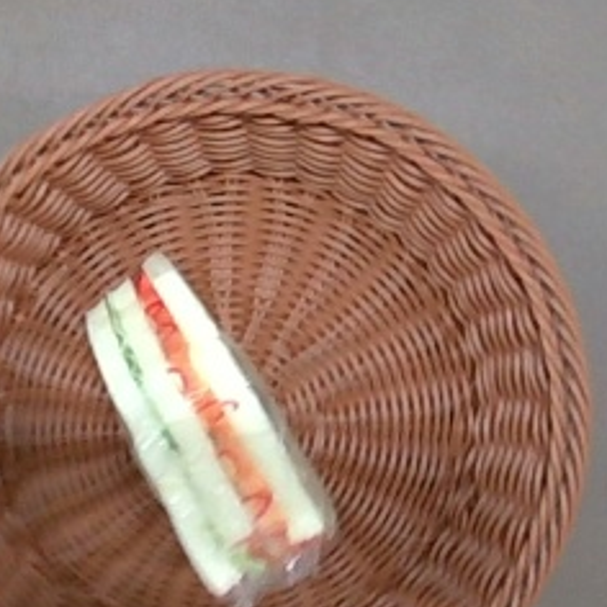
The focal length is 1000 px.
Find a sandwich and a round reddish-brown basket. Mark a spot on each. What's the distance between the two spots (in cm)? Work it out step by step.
Sandwich: at (204, 433), depth ~ 37.0 cm
Round reddish-brown basket: at (453, 279), depth ~ 43.5 cm
Offset in the image plane ~ 13.0 cm
Depth offset = 43.5 - 37.0 = 6.5 cm
Total distance = sqrt(offset in the image plane**2 + depth offset**2) = sqrt(13.0**2 + 6.5**2) = 14.5 cm
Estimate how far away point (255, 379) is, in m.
0.39
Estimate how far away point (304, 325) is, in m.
0.45
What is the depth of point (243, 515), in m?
0.35
